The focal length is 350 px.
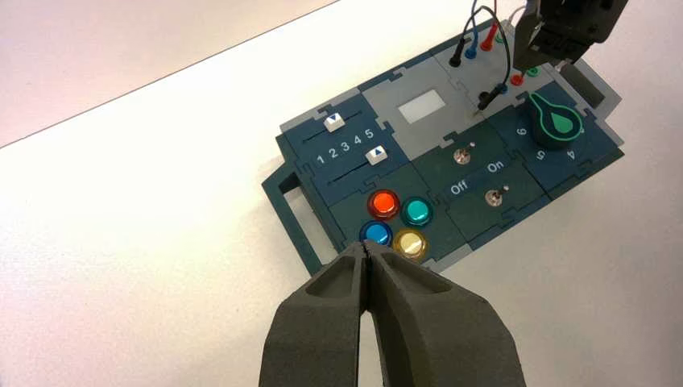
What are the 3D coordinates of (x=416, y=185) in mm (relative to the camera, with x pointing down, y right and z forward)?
(-11, 77, 357)

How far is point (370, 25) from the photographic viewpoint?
20.06 inches

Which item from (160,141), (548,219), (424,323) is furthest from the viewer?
(160,141)

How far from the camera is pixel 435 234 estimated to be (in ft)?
1.117

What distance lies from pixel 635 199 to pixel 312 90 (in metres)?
0.429

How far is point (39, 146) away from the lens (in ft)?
1.490

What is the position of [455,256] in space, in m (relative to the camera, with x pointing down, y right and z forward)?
(0.058, 0.110, 0.334)

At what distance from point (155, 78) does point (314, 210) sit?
0.311 metres

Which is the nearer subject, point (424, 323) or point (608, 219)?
point (424, 323)

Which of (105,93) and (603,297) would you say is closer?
(603,297)

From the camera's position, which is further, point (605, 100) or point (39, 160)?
point (39, 160)

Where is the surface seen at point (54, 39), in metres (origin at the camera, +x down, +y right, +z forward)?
(-0.186, -0.340, 0.410)

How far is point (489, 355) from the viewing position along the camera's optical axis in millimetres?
70

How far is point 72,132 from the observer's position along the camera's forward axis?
459 millimetres

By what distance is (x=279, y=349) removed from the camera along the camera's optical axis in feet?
0.229

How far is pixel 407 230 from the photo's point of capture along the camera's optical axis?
34.0 cm

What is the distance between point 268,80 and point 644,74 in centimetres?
52.5

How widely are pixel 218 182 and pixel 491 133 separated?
1.060 ft

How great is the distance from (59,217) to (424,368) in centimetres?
50.4

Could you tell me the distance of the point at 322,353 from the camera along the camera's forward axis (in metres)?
0.069

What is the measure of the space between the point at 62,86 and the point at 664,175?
764 mm

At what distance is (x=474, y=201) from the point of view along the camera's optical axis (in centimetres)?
35.1

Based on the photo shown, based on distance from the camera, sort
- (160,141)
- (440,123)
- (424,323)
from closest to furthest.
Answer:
(424,323) < (440,123) < (160,141)
